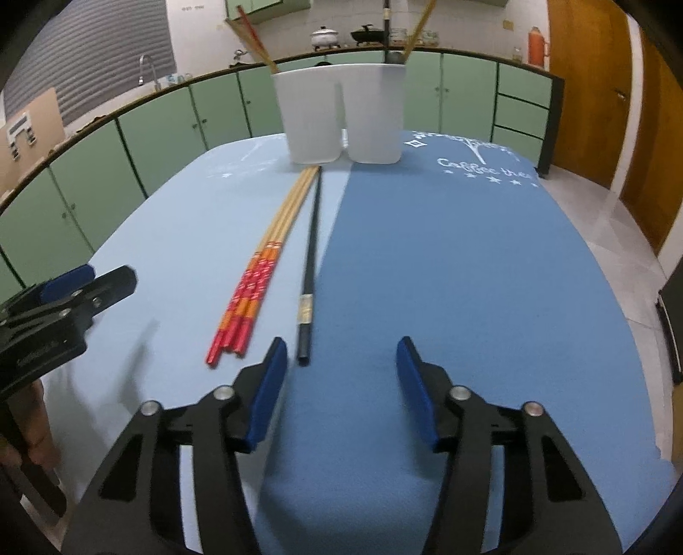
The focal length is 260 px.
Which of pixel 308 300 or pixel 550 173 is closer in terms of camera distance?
pixel 308 300

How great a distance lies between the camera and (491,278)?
0.505 feet

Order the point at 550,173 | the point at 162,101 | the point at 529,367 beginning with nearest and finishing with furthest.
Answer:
the point at 529,367, the point at 162,101, the point at 550,173

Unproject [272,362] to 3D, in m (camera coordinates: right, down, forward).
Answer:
(-0.027, 0.032, 0.096)

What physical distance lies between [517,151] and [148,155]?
2286 millimetres

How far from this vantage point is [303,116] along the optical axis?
0.844 feet

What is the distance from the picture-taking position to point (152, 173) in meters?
1.086

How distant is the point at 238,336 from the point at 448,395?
0.368ft

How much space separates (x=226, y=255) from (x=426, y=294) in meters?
0.151

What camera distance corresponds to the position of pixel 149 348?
0.136m

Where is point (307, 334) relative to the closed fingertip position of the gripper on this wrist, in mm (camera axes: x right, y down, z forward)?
(-20, -8, 5)

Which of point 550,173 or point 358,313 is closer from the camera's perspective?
point 358,313

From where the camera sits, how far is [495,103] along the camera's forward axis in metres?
1.178

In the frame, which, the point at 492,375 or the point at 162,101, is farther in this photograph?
the point at 162,101

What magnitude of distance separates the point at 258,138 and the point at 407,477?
0.515 meters

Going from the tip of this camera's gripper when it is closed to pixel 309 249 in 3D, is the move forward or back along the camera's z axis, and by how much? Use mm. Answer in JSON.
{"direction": "forward", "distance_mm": 53}

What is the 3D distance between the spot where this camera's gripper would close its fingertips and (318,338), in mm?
17

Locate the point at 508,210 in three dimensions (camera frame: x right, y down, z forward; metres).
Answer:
(0.158, -0.066, 0.207)

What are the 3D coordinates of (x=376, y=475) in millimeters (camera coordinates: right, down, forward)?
(14, 82, 86)

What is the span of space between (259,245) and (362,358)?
0.382 ft

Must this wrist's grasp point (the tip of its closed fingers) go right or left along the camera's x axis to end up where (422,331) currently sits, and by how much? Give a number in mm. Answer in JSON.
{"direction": "right", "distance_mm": 42}

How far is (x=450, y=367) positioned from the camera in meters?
0.118

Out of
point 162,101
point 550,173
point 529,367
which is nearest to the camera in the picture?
point 529,367

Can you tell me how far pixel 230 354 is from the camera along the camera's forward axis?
0.132 meters

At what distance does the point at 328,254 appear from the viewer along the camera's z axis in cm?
18.2

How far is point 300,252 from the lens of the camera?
7.34 inches

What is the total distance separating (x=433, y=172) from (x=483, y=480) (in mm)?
289
